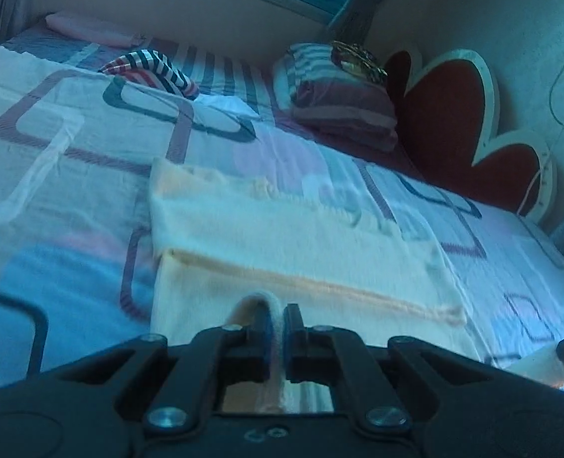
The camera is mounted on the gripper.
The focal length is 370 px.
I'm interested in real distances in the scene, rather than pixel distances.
- Please give distance of point (162, 106) from point (381, 70).
- About 136.4 cm
- Quick one: depth of the striped garment at (153, 72)?
- About 93.8 cm
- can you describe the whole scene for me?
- a dark gripper is over a bed with a patterned sheet, pinching a pale cream piece of cloth that's partly folded. further back there are striped fabrics and a stack of striped, cushion-like things. a red headboard with a pale, curvy border stands off to the right.
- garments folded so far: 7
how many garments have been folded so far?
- 7 garments
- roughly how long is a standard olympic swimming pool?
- 50 metres
- Check: the cream sweater at (288, 234) nearer than 70 cm to camera?
- Yep
- Length of the straight line joining the striped garment at (153, 72) and the cream sweater at (288, 234)?
- About 79.0 cm
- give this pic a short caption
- gripper handling cream cloth on a bed
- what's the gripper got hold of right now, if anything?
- a pinch of cream fabric
